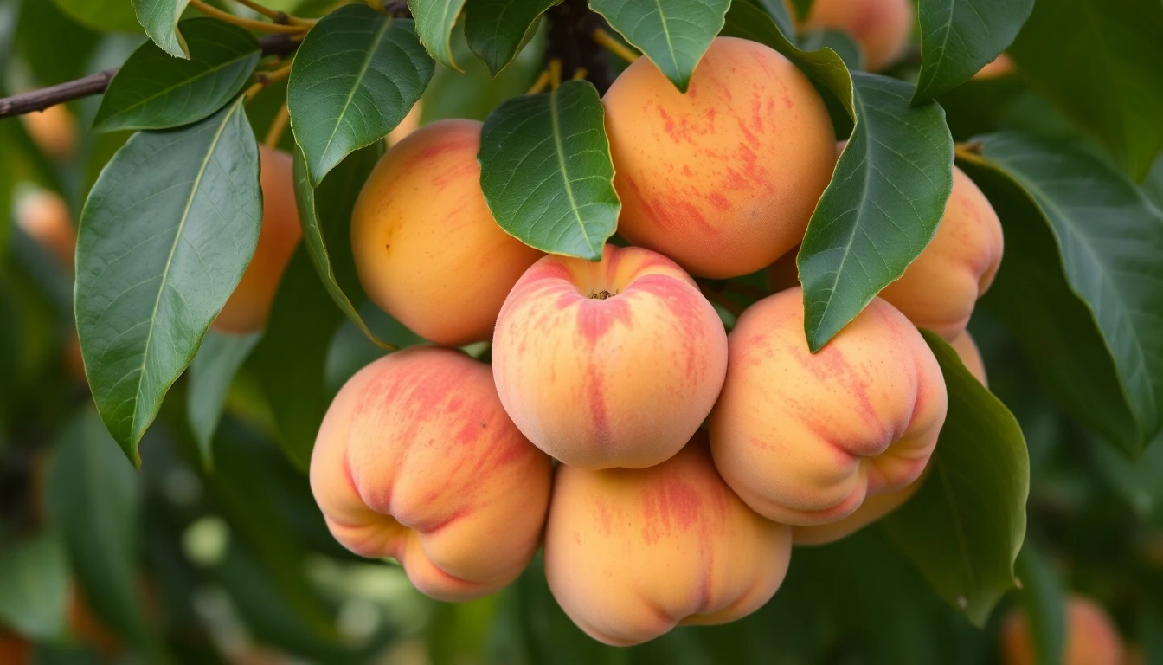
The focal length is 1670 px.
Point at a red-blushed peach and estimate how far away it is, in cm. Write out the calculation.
Location: (432, 473)
Edge pixels: (357, 373), (510, 580)
Apparent span = √((510 − 357)² + (580 − 373)²) = 257 px
Physical span ≈ 7.0 cm
Distance from the camera = focal length × physical span / apparent span = 1670 × 7.0 / 257 = 45.5 cm
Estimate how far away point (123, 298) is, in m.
0.462
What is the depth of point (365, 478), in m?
0.447
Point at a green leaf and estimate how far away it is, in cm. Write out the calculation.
Location: (161, 259)
Edge pixels: (108, 426), (240, 98)
Apparent span = √((240 − 108)² + (426 − 98)²) = 354 px
Physical span ≈ 9.8 cm
Distance from the camera = focal length × physical span / apparent span = 1670 × 9.8 / 354 = 46.2 cm
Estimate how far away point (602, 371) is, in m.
0.404
